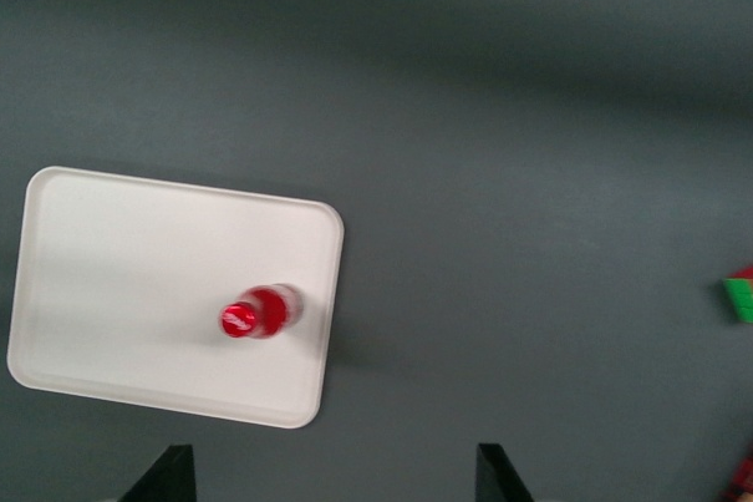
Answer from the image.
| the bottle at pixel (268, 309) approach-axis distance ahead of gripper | 254 mm |
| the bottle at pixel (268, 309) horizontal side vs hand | Left |
